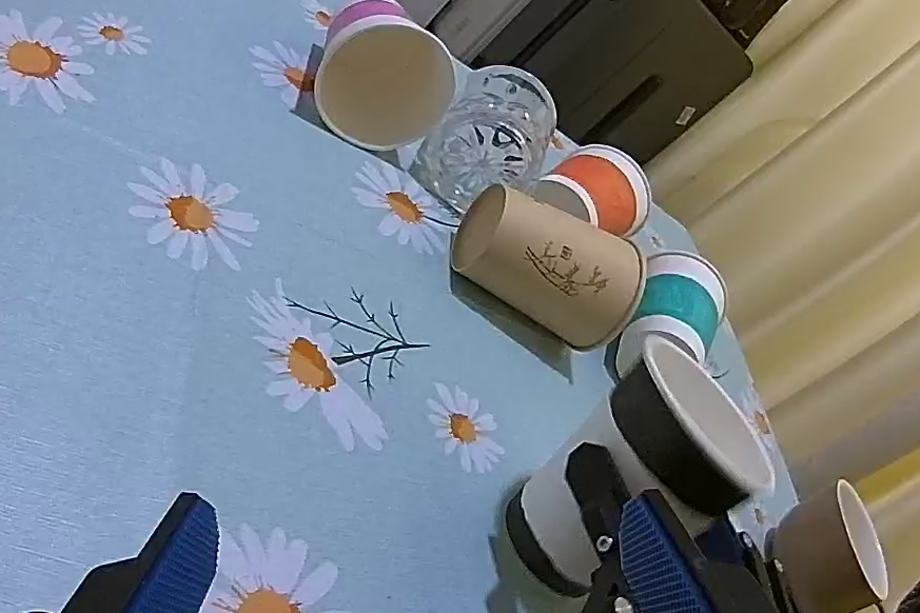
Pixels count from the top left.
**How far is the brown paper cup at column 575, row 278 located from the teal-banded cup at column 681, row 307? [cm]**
Estimated: 10.6 cm.

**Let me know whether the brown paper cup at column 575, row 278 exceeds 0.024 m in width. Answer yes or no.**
Yes.

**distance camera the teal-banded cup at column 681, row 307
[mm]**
Looks like 386 mm.

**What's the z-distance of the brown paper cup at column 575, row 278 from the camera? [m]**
About 0.322 m.

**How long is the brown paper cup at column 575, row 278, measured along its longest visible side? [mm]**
It's 101 mm long.

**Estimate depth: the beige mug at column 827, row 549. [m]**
0.365 m.

